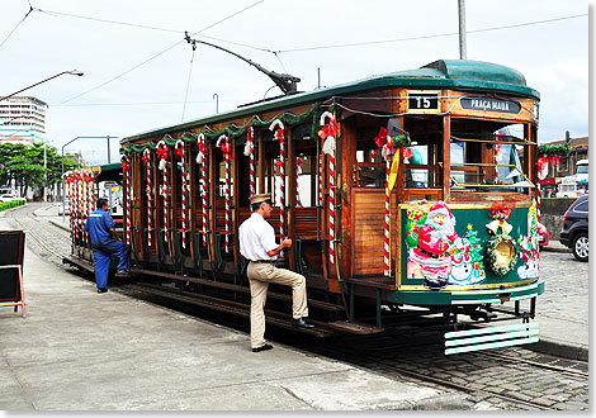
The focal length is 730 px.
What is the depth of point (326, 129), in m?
8.172
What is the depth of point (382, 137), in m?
7.754
